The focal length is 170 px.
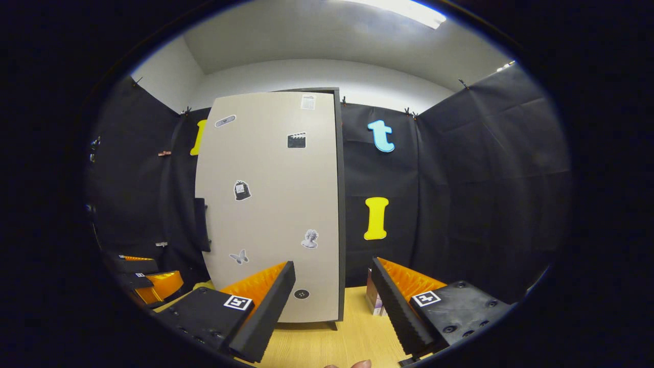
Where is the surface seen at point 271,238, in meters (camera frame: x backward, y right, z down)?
(-0.341, -0.128, 0.131)

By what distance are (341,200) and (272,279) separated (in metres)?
0.279

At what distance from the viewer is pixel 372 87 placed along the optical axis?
3.792 feet

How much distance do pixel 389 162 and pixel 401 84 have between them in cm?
105.4

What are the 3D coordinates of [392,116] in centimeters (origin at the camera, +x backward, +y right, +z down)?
(-111.9, 50.9, -64.6)

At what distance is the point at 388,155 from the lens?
3.482 feet

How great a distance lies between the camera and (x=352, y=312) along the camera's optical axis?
1.638 feet

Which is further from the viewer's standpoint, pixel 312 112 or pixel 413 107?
pixel 413 107

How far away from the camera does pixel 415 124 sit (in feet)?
3.630

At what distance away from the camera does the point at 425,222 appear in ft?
3.092

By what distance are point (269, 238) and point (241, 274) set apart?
0.484 ft

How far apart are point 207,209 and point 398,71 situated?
2.052m

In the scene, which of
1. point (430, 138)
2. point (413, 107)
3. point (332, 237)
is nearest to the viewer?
point (332, 237)

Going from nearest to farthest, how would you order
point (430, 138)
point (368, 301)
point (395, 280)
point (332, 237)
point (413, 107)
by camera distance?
point (395, 280)
point (332, 237)
point (368, 301)
point (430, 138)
point (413, 107)

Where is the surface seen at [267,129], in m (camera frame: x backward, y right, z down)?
(-0.392, -0.161, -0.177)

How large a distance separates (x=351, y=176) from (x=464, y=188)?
27.41 inches

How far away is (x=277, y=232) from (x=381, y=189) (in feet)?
2.729

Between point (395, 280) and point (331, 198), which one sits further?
point (331, 198)

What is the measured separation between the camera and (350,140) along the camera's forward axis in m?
1.032

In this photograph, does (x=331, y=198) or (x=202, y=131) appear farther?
(x=202, y=131)

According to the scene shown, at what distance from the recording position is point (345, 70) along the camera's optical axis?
113.1 cm

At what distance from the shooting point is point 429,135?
96.6 centimetres

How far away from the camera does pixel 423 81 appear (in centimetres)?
126.9
